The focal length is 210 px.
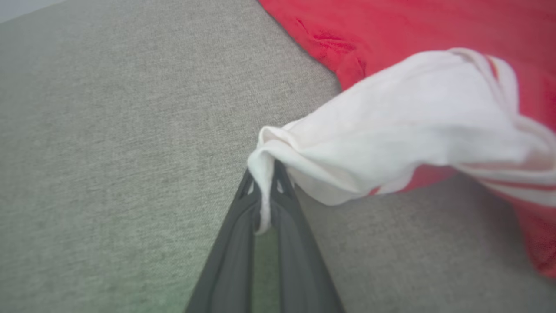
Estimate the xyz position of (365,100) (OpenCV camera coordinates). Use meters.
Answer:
(0.031, -0.017, 0.075)

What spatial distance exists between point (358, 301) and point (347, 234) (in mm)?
27

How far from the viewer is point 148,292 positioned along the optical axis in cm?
8.8

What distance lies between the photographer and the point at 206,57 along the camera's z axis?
0.152 meters

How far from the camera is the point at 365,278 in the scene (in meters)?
0.089

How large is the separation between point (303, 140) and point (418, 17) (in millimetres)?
162

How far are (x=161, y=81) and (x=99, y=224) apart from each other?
0.308ft

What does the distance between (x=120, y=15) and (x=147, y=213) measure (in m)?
0.210

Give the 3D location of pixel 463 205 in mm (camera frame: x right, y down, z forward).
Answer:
(90, 28, 100)

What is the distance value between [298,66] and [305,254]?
119 millimetres

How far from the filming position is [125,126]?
12.6cm

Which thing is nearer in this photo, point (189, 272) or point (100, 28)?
point (189, 272)

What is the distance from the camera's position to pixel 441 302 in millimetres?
85

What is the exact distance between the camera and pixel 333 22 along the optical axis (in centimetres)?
15.6

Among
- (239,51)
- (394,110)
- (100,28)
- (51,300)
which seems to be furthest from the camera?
(100,28)

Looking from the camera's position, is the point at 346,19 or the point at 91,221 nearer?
the point at 91,221

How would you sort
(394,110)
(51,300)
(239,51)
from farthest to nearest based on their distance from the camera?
(239,51), (51,300), (394,110)

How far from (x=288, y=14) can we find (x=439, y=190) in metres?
0.156

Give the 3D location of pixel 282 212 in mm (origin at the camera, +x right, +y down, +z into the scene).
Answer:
(2, 22, 72)

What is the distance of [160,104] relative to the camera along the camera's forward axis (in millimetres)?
132

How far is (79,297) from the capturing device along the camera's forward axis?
0.087 meters

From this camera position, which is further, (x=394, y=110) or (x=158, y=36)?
(x=158, y=36)

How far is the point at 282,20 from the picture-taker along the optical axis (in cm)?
16.5
